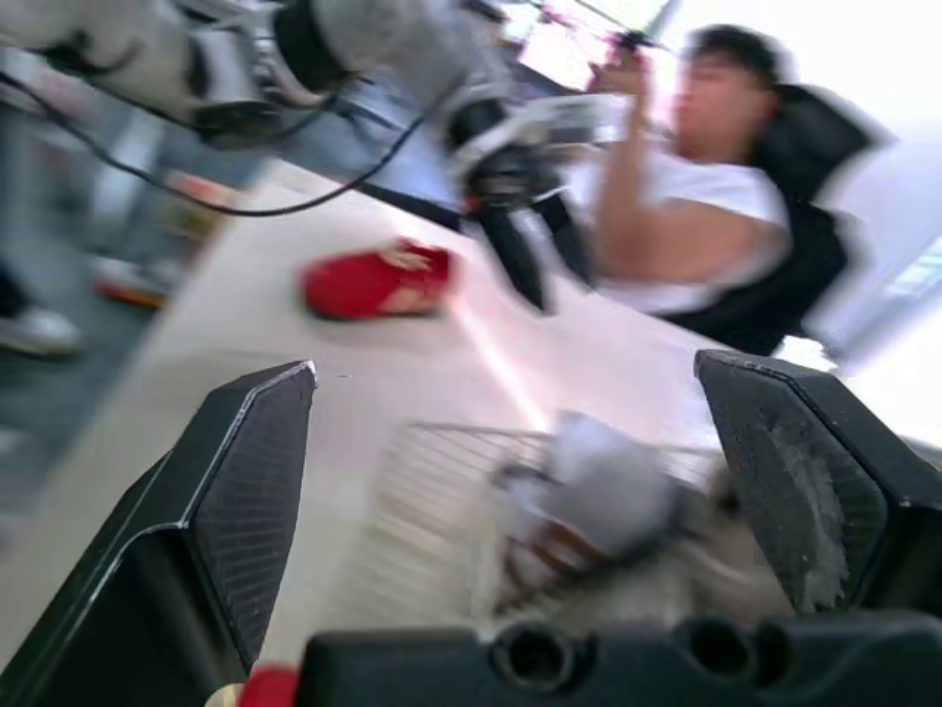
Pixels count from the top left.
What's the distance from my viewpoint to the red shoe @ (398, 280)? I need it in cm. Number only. 54.8
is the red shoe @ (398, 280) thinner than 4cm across No.
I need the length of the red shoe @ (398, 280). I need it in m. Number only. 0.142
